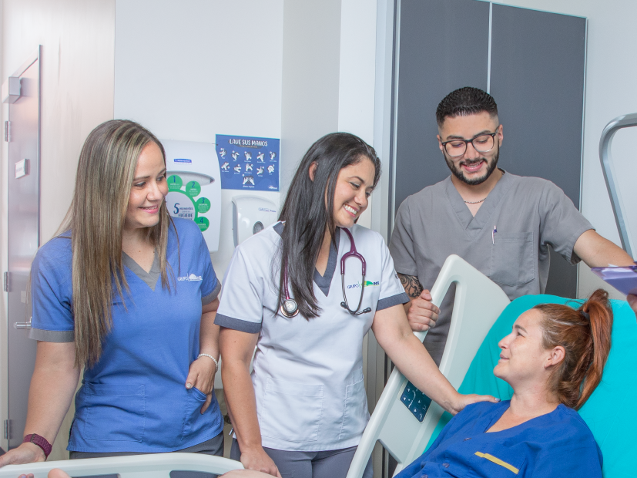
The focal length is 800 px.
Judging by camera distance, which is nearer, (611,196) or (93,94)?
(611,196)

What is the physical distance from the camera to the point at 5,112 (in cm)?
402

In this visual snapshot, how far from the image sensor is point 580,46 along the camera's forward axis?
9.63 feet

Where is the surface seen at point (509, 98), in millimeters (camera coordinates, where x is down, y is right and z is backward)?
(-511, 689, -2829)

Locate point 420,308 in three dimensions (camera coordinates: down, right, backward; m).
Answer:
(0.17, 0.24, -1.91)

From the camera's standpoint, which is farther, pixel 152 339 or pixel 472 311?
pixel 472 311

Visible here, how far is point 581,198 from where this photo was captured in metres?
2.96

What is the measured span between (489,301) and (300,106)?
123 cm

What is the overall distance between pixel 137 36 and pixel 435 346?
161 centimetres

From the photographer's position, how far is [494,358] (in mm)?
1930

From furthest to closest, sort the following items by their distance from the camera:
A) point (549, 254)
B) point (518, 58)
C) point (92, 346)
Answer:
point (518, 58)
point (549, 254)
point (92, 346)

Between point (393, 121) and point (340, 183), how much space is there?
1.07 metres

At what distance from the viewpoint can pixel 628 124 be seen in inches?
79.4

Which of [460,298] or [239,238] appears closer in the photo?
[460,298]

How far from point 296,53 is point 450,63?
0.60 m

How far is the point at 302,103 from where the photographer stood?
9.61 feet

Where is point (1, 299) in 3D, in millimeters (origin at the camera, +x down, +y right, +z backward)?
(281, -1441, -4067)

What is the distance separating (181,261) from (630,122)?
3.88 feet

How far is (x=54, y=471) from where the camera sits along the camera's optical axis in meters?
1.46

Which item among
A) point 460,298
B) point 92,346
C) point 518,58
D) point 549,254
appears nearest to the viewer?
point 92,346

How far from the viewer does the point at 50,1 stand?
11.5 feet

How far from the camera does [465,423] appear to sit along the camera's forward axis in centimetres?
175

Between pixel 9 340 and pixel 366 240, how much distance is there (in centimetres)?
238
